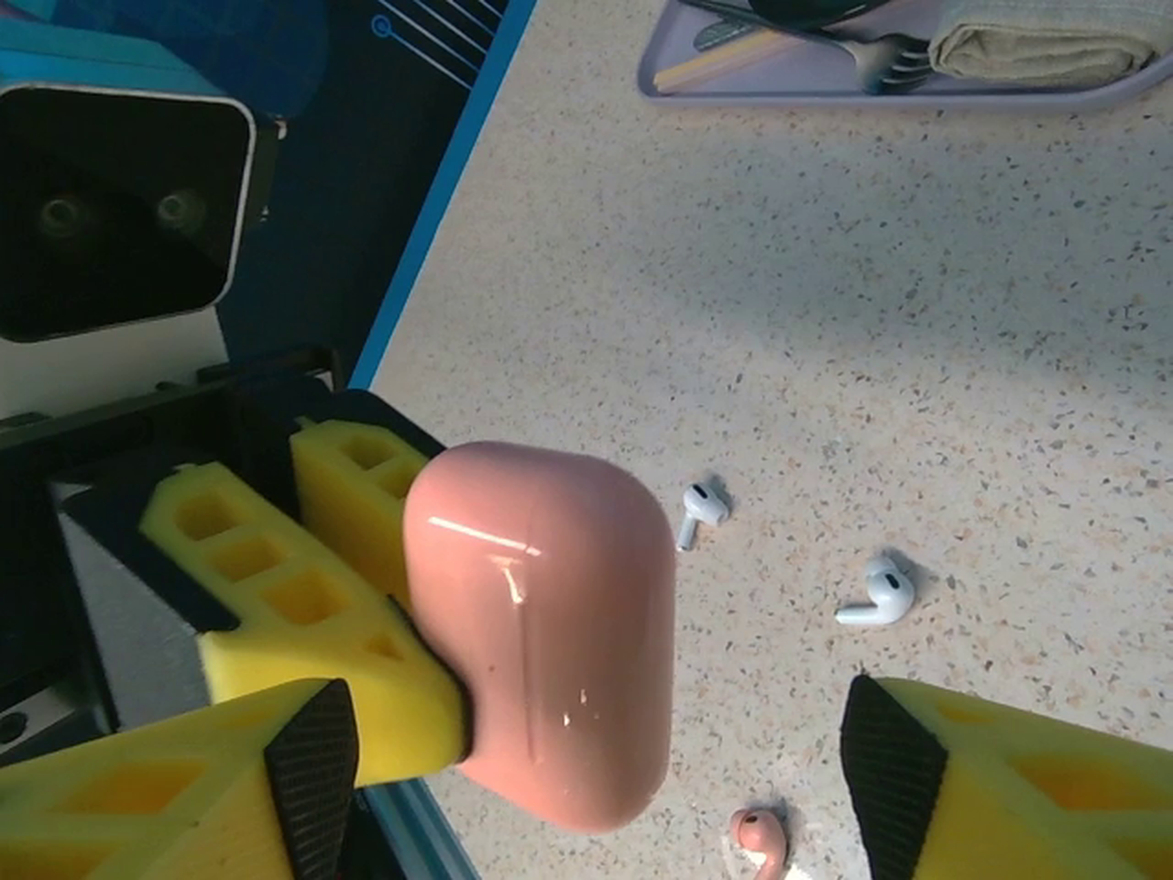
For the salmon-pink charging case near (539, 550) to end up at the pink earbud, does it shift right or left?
right
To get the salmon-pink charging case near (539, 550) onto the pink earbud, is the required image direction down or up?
down
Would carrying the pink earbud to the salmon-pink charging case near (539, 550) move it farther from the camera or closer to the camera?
closer
